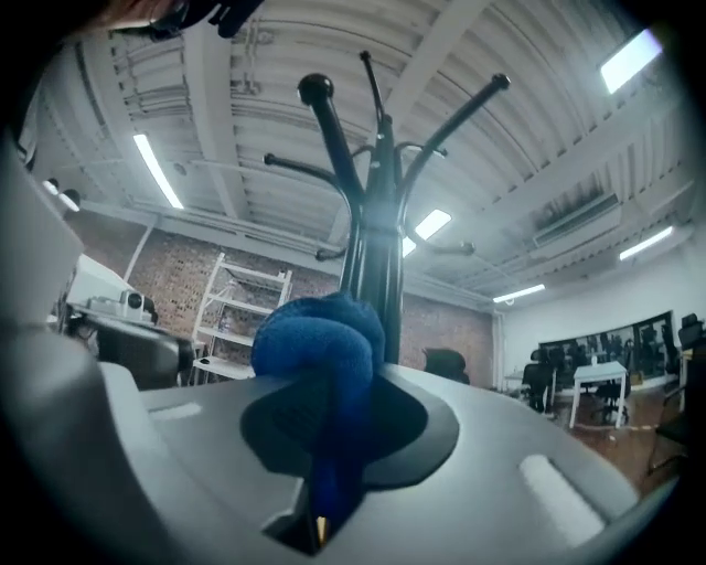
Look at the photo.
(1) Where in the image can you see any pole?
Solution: (375, 259)
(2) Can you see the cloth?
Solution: yes
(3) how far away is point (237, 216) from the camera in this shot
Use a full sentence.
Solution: From where the picture was taken, point (237, 216) is about 7 feet away.
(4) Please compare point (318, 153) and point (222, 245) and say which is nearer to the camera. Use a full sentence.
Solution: The nearer to the camera, of point (318, 153) and point (222, 245), is point (318, 153).
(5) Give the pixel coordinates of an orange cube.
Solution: This image doesn't seem to have an orange cube in it.
